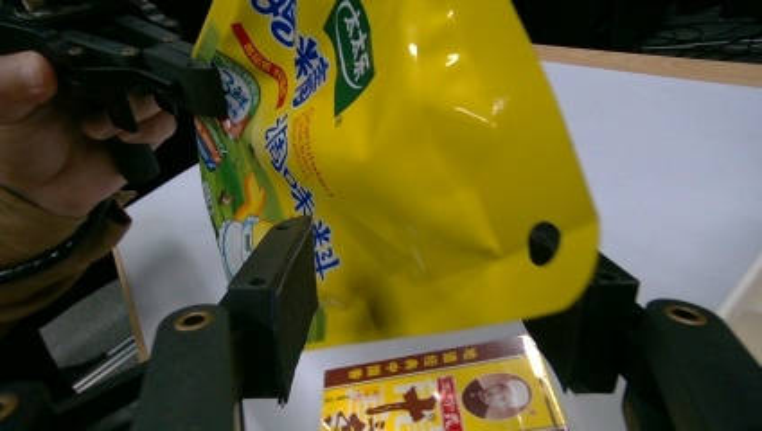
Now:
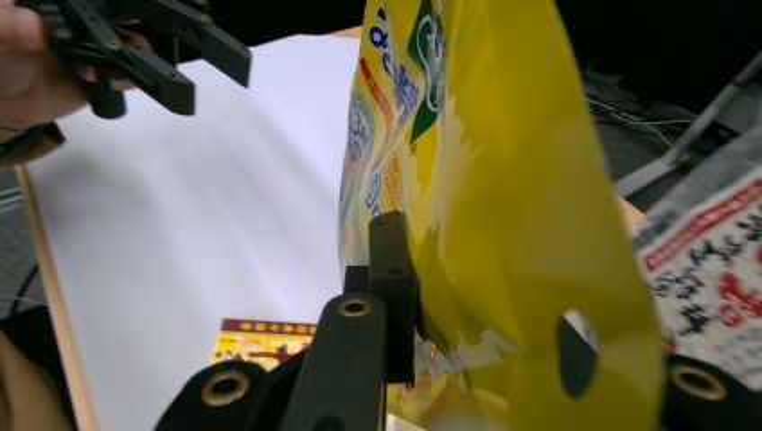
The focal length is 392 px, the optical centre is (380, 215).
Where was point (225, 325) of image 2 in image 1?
[329, 379]
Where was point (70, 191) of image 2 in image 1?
[159, 280]
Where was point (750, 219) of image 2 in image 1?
out of view
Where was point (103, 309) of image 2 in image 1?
hidden
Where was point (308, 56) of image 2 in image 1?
hidden
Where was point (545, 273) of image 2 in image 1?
moved
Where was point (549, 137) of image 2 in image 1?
moved
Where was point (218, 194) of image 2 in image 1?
hidden
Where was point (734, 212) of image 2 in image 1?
out of view
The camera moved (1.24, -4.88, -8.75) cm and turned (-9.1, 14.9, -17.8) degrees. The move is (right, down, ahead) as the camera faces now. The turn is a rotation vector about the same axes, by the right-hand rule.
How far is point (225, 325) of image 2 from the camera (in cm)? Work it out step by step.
Match in image 1: (329, 379)
Lens distortion: small
Corrected for the turn = (329, 379) rotated by (9.1, -14.9, 17.8) degrees = (185, 281)
Shift in y = 281 - 325 = -44 px
Pixels from centre = 281 - 215 = 66 px
Depth = (focal length × move down - pixels from centre × move ahead) / shift = (392 × (-4.88) - 66 × (-8.75)) / (-44) = (-1912.96 - (-577.5)) / (-44) = -1335.46 / (-44) = 30.4 cm
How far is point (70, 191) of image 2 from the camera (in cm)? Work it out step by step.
Match in image 1: (159, 280)
Lens distortion: small
Corrected for the turn = (159, 280) rotated by (9.1, -14.9, 17.8) degrees = (-3, 121)
Shift in x = -3 - 70 = -73 px
Pixels from centre = -3 - 380 = -383 px
Depth = (focal length × move right - pixels from centre × move ahead) / shift = (392 × 1.24 - (-383) × (-8.75)) / (-73) = (486.08 - 3351.25) / (-73) = -2865.17 / (-73) = 39.2 cm
